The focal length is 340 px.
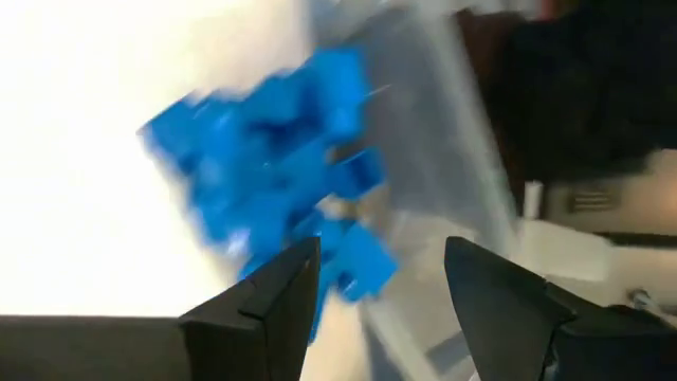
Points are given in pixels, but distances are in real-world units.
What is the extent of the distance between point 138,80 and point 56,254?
133mm

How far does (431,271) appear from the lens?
40.1 centimetres

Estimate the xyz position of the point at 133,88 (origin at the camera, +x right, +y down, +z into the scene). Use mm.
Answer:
(-153, -78, 250)

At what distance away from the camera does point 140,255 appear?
9.91 inches

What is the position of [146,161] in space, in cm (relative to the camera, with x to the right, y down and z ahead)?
(-14.6, -2.4, 25.5)

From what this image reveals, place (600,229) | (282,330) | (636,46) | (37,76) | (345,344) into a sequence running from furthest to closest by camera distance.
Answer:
(600,229) → (636,46) → (345,344) → (37,76) → (282,330)

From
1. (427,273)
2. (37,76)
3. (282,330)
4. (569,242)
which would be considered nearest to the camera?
(282,330)

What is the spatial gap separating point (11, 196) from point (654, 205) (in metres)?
1.13

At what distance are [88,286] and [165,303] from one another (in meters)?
0.05

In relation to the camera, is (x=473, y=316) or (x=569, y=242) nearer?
(x=473, y=316)

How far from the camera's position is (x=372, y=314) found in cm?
32.6

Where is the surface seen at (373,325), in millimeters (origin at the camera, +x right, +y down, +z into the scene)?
(32, 133, 345)

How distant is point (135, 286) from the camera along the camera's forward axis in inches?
9.86

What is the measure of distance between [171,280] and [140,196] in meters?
0.07

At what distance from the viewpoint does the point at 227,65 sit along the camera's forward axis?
285 millimetres

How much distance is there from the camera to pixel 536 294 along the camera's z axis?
2.64 inches

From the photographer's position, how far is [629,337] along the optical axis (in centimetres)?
4.4

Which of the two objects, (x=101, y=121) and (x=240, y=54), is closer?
(x=101, y=121)

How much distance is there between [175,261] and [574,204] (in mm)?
983

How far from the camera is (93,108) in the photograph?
23.8 cm

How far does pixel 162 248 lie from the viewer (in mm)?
260

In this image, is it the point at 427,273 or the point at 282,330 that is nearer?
the point at 282,330

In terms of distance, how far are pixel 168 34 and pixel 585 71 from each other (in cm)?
59.8
